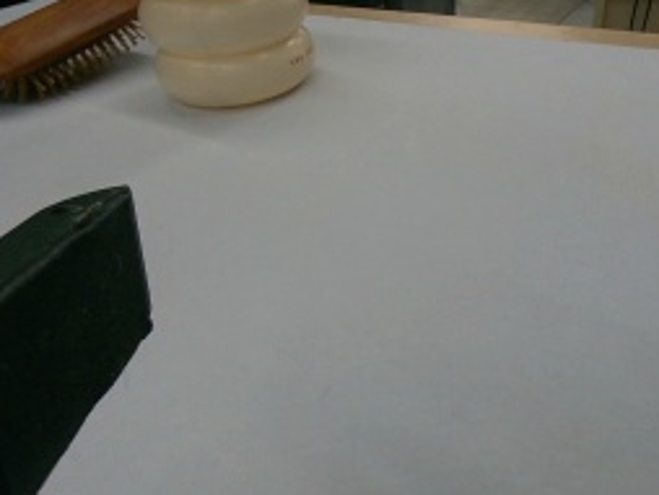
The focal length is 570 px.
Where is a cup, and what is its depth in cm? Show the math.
Pixel: (224, 9)
Edge pixels: (139, 18), (307, 2)
Size in pixels = sqrt((307 - 139)^2 + (18 - 2)^2) = 169 px
Actual size: about 9.8 cm
Depth = focal length * actual size / size in pixels = 570 * 9.8 / 169 = 33.1 cm
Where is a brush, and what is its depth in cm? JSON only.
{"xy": [1, 47], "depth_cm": 36.2}
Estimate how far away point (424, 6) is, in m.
1.963
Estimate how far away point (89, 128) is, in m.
0.341
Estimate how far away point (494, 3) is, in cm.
318.2
